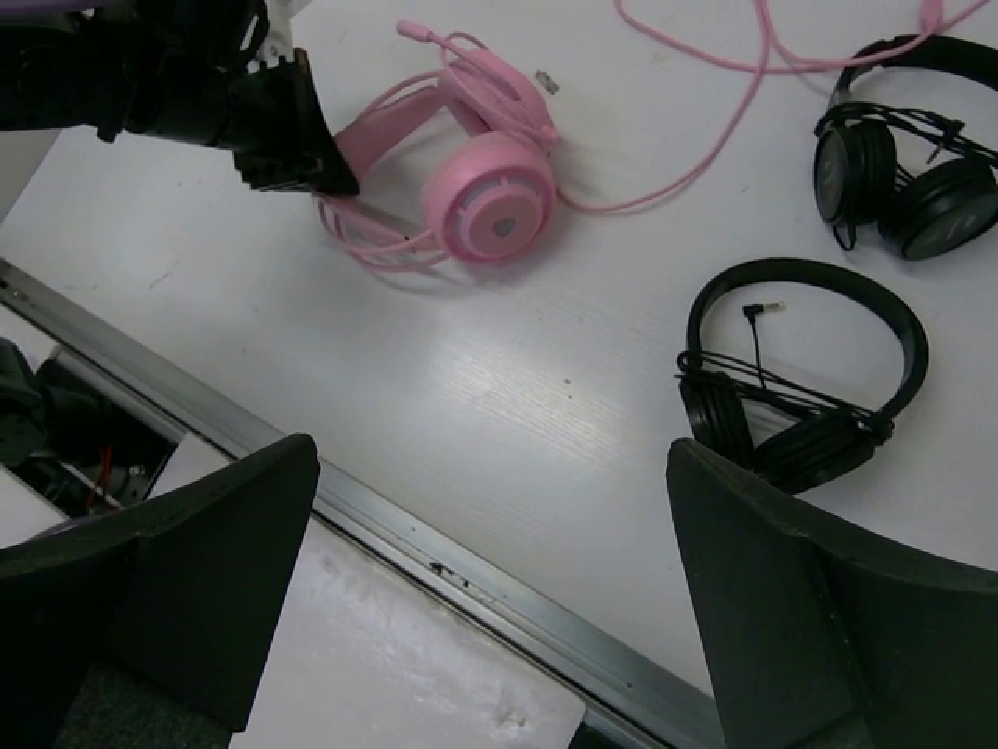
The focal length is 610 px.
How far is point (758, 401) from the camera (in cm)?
41.5
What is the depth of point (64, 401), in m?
0.529
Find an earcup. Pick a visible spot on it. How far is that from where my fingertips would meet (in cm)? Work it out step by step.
Where the fingertips would meet: at (488, 449), depth ≈ 14.9 cm
Earcup: at (490, 195), depth ≈ 43.2 cm
Ahead = object depth - fingertip depth = 43.2 - 14.9 = 28.3 cm
Right of the fingertips ≈ -1.0 cm
Down from the fingertips ≈ -14.2 cm
Straight-line distance = √(ahead² + right² + down²) = √(28.3² + (-1.0)² + (-14.2)²) = 31.7 cm
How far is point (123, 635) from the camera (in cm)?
7.7
